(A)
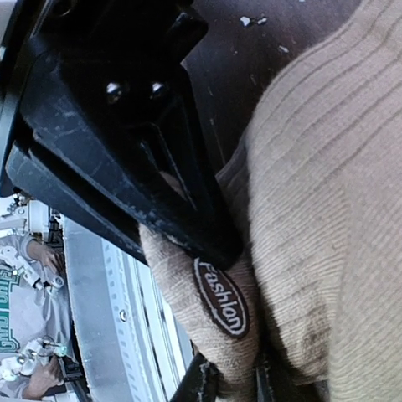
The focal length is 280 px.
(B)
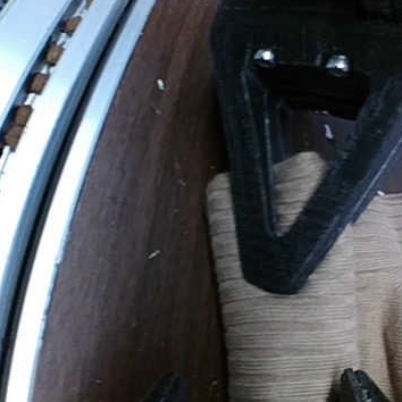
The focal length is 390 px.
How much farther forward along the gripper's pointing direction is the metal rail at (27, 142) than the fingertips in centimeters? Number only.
4.1
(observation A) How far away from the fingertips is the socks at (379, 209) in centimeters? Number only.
6.9
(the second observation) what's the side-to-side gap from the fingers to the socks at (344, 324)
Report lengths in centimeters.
right: 2.2
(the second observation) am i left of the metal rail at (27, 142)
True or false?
false
